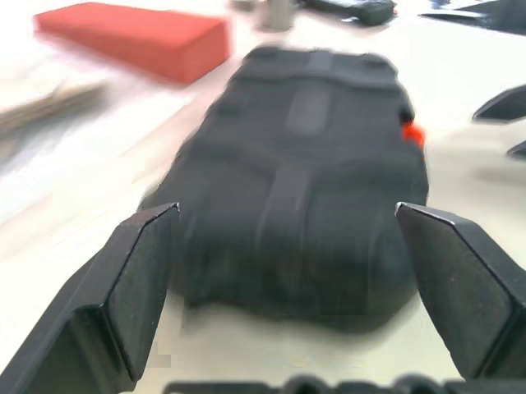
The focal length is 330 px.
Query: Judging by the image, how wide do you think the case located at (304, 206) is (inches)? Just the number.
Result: 5.4
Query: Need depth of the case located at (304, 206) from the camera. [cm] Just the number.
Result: 14.8
